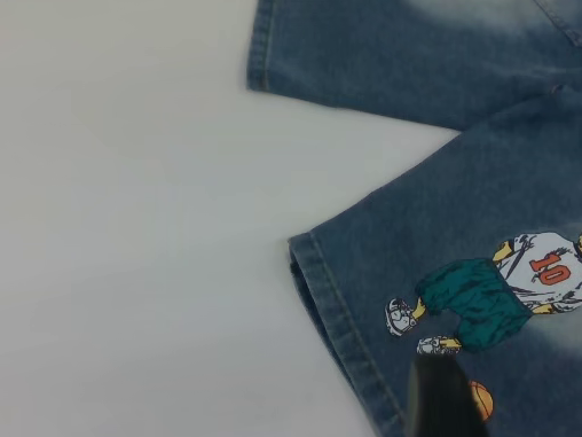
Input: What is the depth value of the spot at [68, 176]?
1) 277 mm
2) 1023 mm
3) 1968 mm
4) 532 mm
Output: 4
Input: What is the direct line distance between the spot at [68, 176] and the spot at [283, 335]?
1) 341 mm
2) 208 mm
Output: 2
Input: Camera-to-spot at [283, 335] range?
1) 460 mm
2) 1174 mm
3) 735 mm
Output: 1
